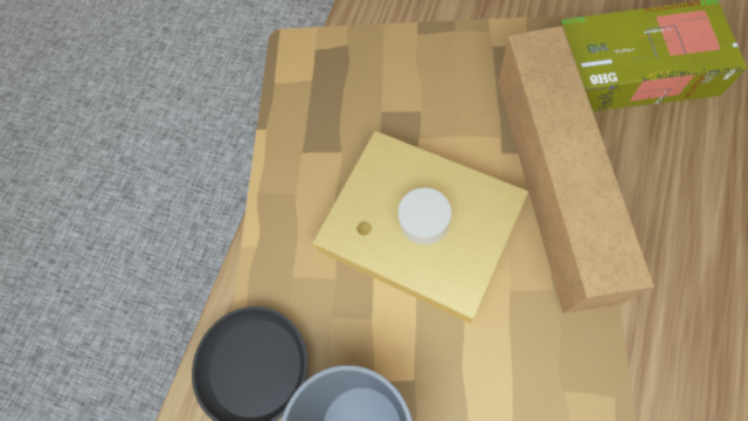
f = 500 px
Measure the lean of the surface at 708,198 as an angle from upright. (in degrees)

90

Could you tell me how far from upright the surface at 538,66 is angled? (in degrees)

90

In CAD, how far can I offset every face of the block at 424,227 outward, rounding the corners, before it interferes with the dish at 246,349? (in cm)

7

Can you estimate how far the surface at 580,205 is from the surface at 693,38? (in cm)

24

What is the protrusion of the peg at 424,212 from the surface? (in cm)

2

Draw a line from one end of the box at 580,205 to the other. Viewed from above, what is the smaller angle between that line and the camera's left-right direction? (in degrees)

82

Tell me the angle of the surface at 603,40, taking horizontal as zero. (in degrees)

0

